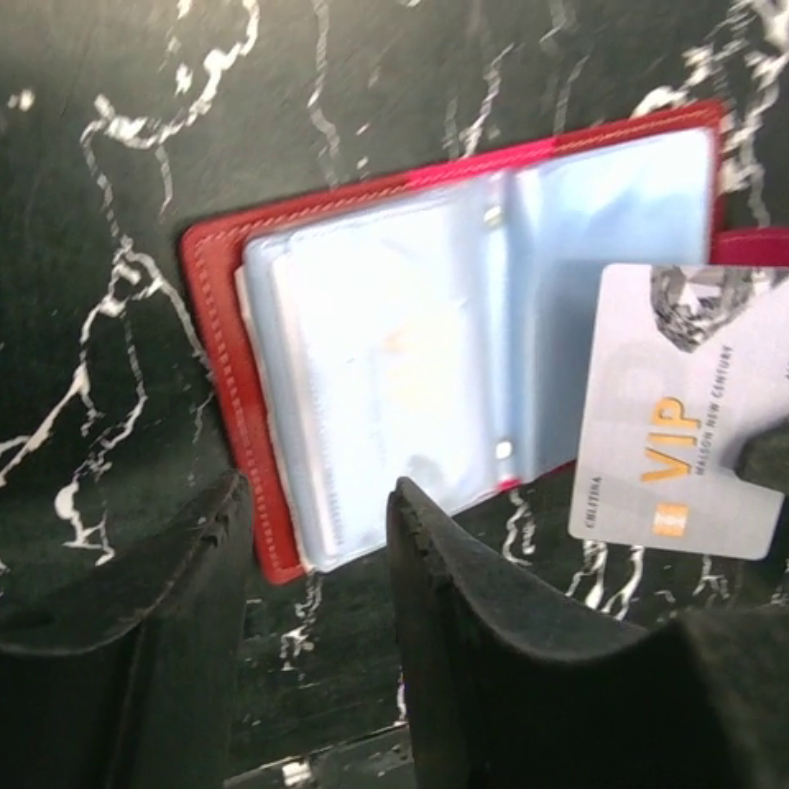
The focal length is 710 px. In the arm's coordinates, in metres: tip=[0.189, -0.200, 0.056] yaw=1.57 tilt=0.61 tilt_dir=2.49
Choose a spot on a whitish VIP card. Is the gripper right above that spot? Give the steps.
Whitish VIP card: pixel (710, 337)
Spot straight below the gripper: (263, 421)
Error right in the image ≈ 0.105 m
Error up in the image ≈ 0.020 m
Image right, in the arm's axes = (cos(yaw), sin(yaw)) = (cos(1.57), sin(1.57)) = (0.001, 1.000)
Image up, in the arm's axes = (-sin(yaw), cos(yaw)) = (-1.000, 0.001)
Move = error right · image right + error up · image up = 0.105 · (0.001, 1.000) + 0.020 · (-1.000, 0.001) = (-0.020, 0.105) m
Target = tip + move = (0.189, -0.200) + (-0.020, 0.105) = (0.169, -0.095) m
Length of the move = √((-0.020)² + 0.105²) = 0.107 m
Lined up (within 0.02 m)? 0.107 ≥ 0.02, so no
